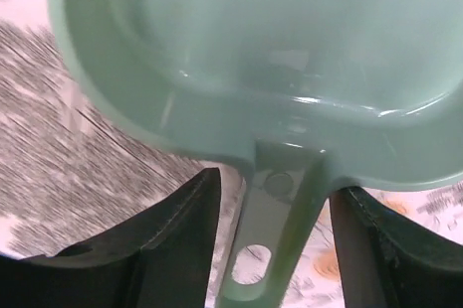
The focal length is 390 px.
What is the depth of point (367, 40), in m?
0.126
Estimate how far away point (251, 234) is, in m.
0.149
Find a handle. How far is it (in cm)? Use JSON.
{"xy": [287, 193], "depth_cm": 13.8}
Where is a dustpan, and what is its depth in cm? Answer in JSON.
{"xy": [322, 42], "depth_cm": 12.6}
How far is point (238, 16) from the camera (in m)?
0.120
